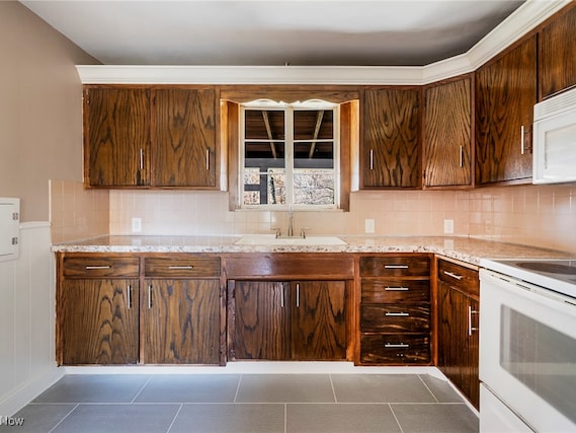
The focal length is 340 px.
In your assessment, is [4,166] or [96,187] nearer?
[4,166]

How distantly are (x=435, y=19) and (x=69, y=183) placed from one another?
2.69 metres

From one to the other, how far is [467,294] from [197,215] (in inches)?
82.3

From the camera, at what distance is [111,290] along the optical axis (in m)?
2.27

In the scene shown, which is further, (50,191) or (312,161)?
(312,161)

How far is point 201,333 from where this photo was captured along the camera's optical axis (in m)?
2.26

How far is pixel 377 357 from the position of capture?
2.26 metres

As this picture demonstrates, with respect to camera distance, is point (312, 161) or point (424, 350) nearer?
point (424, 350)

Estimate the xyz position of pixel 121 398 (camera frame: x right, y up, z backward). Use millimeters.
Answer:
(-1001, -1094, -2058)

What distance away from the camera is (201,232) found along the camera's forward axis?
2.90 meters

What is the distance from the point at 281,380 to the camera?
225 centimetres

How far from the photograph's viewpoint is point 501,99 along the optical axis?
2027mm

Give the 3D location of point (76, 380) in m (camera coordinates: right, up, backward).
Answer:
(-1.40, -1.08, -2.26)

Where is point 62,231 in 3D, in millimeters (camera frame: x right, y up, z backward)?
(-1544, -104, -2337)

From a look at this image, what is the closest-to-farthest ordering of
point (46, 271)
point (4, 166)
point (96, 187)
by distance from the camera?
point (4, 166) → point (46, 271) → point (96, 187)

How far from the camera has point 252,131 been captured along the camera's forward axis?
115 inches

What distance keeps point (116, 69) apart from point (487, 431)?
3178 mm

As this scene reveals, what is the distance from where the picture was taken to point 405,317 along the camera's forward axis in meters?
2.26

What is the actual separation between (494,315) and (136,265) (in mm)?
2092

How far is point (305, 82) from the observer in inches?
99.8

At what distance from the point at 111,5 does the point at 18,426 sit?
2.38 m

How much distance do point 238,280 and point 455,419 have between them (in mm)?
1484

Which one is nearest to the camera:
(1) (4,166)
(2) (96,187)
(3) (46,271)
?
(1) (4,166)
